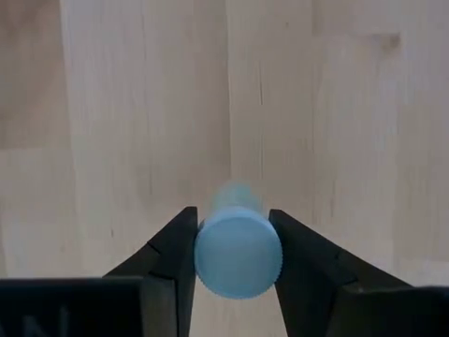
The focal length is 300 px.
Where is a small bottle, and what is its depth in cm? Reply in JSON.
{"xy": [238, 257], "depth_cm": 8.6}
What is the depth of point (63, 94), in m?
0.173
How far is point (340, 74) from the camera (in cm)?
16.7
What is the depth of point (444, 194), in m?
0.172
